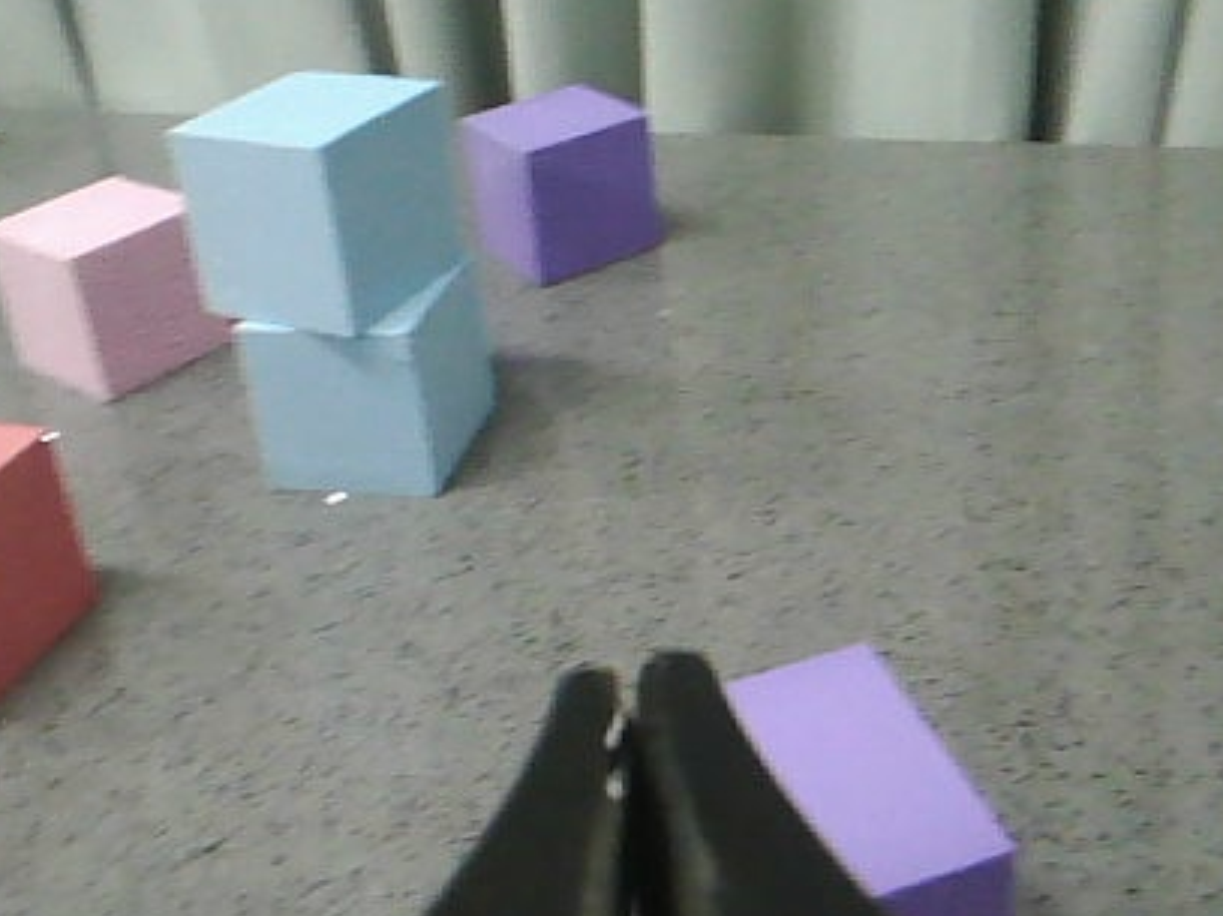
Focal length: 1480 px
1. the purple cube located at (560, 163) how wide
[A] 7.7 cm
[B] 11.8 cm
[A] 7.7 cm
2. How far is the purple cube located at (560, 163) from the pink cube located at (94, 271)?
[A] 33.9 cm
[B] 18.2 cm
[B] 18.2 cm
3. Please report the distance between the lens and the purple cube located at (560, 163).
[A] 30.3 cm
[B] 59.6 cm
[B] 59.6 cm
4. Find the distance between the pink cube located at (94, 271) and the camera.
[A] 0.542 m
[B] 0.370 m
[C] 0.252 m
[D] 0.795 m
[A] 0.542 m
